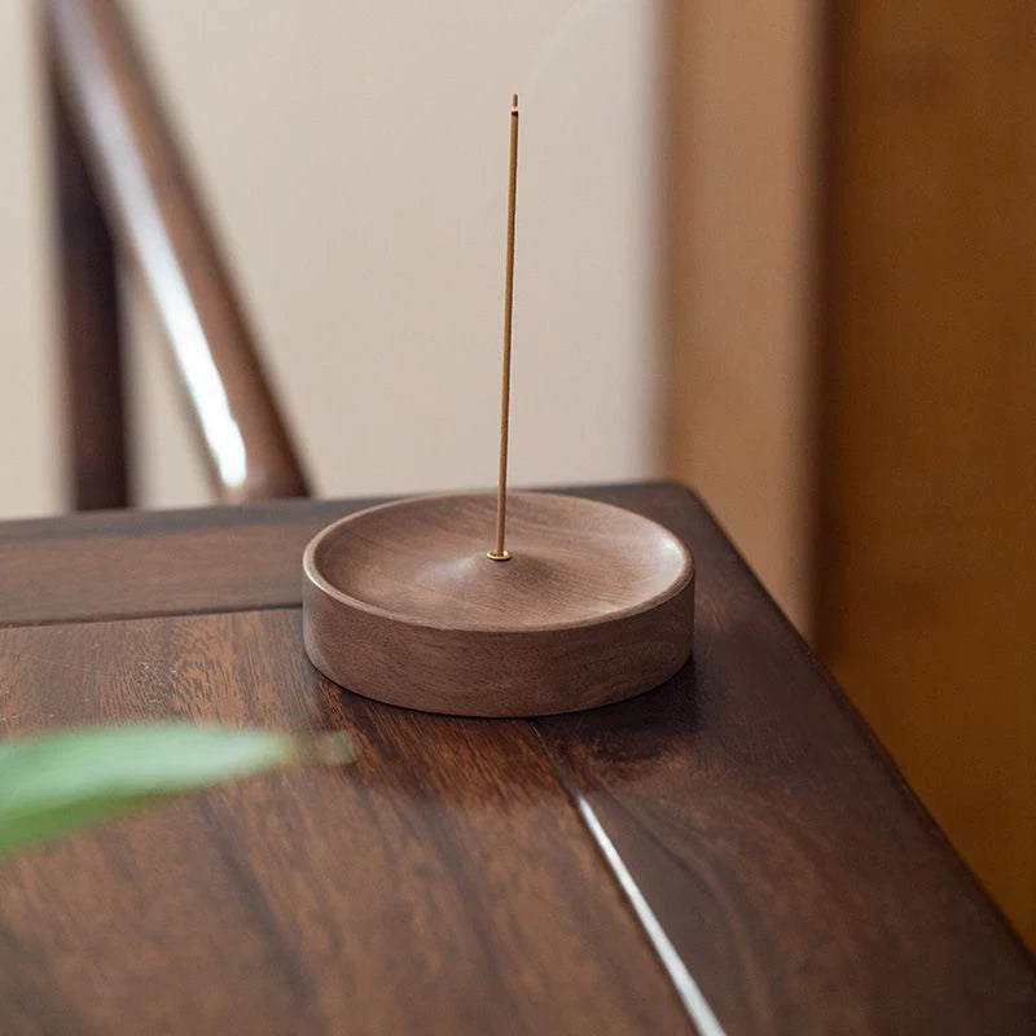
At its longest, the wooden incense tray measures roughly 10.0 centimetres.
